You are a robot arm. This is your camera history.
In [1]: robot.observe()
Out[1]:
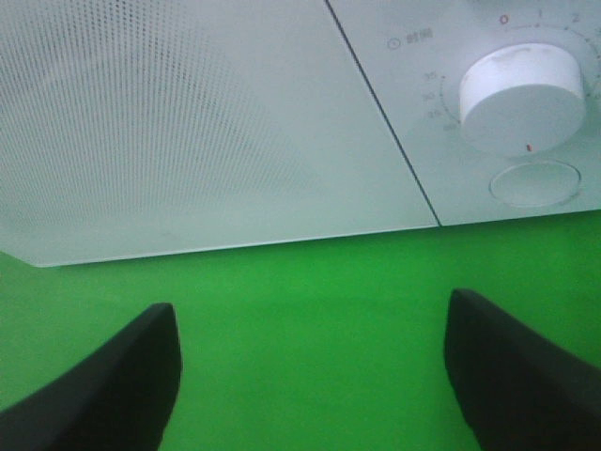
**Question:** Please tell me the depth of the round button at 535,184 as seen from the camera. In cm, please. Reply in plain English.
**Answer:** The depth is 20.3 centimetres.

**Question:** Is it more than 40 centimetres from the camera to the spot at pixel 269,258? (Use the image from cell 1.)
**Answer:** No

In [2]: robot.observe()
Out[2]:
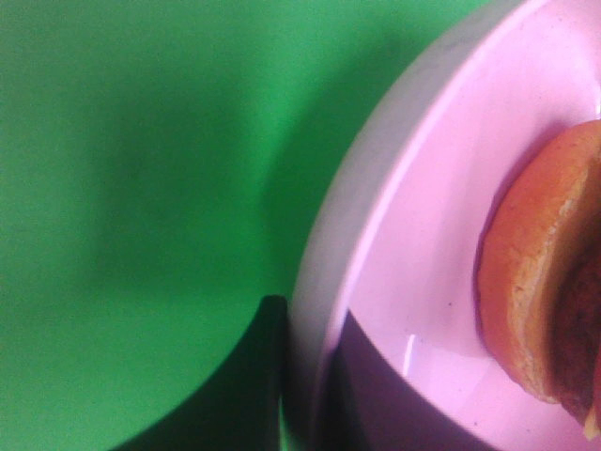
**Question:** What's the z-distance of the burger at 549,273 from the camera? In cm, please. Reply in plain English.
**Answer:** Approximately 13.6 centimetres.

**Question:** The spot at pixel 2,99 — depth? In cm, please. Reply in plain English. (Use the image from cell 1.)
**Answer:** The depth is 20.5 centimetres.

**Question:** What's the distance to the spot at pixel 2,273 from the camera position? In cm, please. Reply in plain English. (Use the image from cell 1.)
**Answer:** The spot at pixel 2,273 sits about 43.7 centimetres away.

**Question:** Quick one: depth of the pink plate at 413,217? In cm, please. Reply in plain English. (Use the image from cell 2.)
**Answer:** Looks like 12.6 centimetres.

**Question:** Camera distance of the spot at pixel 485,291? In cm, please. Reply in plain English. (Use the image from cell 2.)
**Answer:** Depth: 14.8 centimetres.

